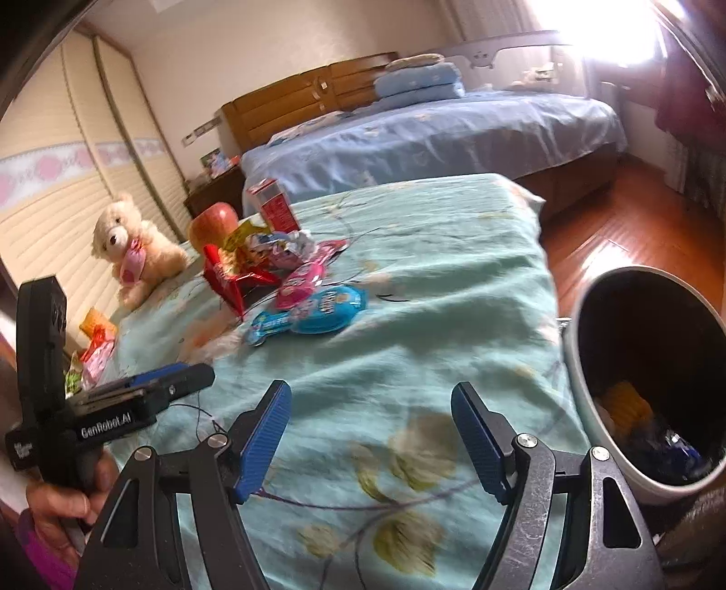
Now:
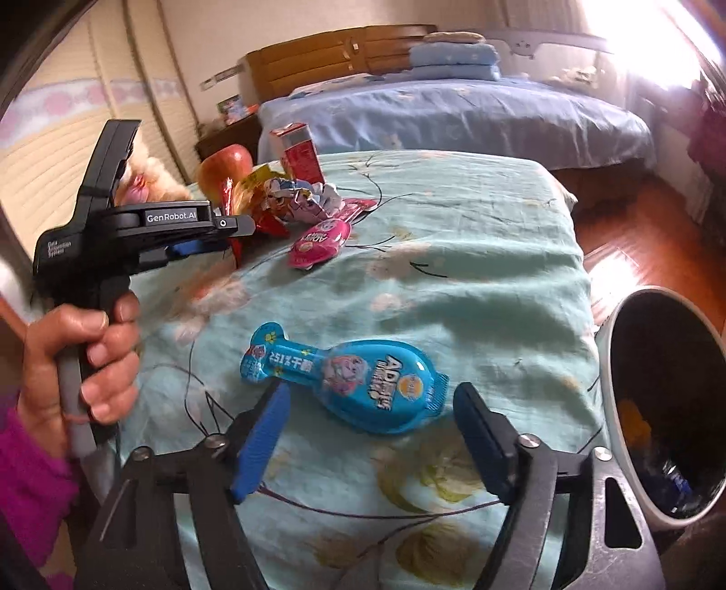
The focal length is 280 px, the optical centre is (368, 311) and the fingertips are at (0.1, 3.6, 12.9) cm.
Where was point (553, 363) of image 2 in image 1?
[507, 356]
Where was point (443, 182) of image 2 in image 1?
[406, 212]
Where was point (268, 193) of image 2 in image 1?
[250, 248]
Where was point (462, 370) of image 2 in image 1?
[422, 375]
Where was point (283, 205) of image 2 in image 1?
[264, 258]
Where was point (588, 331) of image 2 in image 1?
[545, 321]
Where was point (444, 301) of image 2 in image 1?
[403, 319]
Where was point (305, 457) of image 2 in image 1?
[295, 462]
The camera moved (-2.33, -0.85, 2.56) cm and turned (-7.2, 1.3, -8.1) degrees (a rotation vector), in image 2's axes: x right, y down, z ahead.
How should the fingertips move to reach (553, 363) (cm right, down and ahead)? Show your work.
Same point in image 1: (507, 356)
Lens distortion: too large to triangulate
Depth ≈ 11.7 cm
Right of the camera ≈ 9.3 cm
Down from the camera ≈ 2.6 cm
From the fingertips = (right, down, depth) − fingertips = (9.3, 2.6, 11.7) − (0.1, 3.6, 12.9) = (9.2, -1.0, -1.2) cm
Between the fingers? no
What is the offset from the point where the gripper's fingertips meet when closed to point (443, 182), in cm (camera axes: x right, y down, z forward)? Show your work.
Same point in image 1: (406, 212)
Lens distortion: too large to triangulate
Depth ≈ 25.6 cm
Right of the camera ≈ 7.5 cm
Down from the camera ≈ -13.1 cm
From the fingertips = (right, down, depth) − fingertips = (7.5, -13.1, 25.6) − (0.1, 3.6, 12.9) = (7.4, -16.7, 12.7) cm
Between the fingers? no
